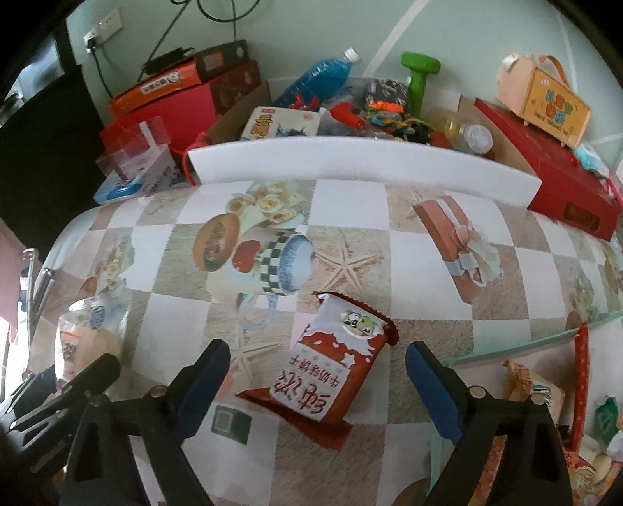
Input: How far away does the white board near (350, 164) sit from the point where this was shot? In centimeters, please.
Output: Roughly 20 centimeters.
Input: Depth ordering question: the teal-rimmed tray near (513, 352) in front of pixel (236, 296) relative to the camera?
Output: Yes
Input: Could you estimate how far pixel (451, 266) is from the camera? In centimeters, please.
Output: About 15 centimeters from the camera.
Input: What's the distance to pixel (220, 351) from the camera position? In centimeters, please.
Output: Estimated at 10 centimeters.
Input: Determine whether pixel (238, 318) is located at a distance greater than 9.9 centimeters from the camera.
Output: Yes
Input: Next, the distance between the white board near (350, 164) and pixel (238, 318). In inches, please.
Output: Close to 6 inches.
